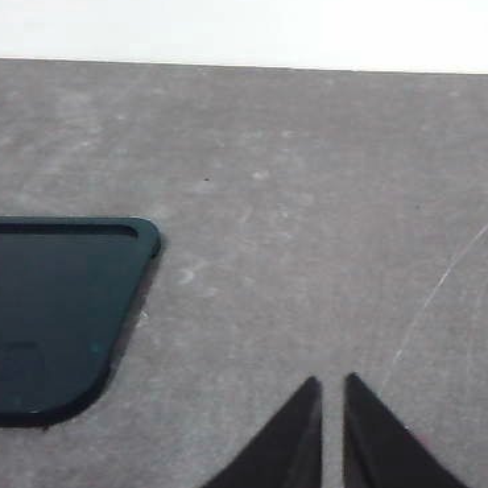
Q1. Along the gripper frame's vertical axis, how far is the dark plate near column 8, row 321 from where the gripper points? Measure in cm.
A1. 7.0 cm down

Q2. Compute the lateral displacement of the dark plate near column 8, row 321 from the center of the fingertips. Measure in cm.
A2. 16.4 cm to the left

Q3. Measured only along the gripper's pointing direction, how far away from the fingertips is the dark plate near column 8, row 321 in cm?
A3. 16.7 cm

